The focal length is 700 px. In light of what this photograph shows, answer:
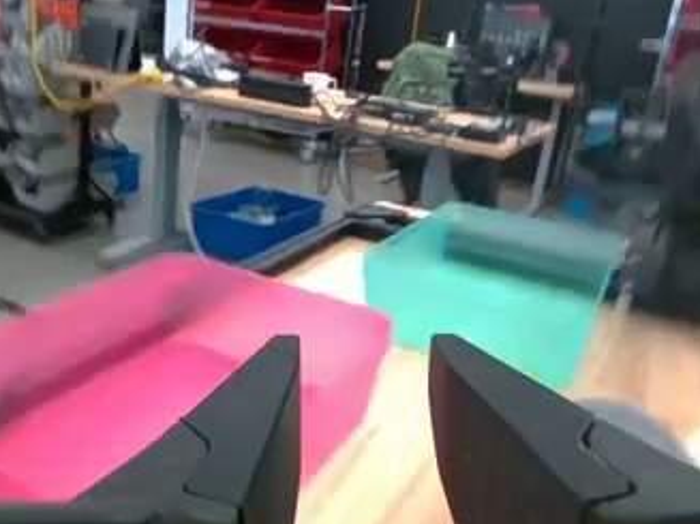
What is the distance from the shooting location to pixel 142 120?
13.140 feet

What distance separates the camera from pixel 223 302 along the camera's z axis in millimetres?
515

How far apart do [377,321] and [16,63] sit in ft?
9.25

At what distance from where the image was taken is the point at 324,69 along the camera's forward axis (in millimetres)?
4868

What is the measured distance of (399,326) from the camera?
22.71 inches

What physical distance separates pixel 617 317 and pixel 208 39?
501.3cm

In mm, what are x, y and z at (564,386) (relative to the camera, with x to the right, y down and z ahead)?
(161, 94, 537)

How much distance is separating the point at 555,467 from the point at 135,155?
3.77m

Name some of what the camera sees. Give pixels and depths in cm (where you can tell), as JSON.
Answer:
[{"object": "teal bin", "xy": [493, 289]}, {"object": "red bin", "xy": [153, 362], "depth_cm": 49.8}]

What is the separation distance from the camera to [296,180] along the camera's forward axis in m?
4.14

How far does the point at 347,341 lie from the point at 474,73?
2.42 meters

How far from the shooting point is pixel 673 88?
58.0 cm

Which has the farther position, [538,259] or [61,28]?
[61,28]

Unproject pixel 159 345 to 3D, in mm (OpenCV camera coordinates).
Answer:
(-146, 64, 522)

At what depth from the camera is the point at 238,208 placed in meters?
3.34

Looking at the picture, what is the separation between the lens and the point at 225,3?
5075mm

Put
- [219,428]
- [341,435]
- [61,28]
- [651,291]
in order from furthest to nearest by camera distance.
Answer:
[61,28] → [651,291] → [341,435] → [219,428]

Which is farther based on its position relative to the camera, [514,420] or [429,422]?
[429,422]
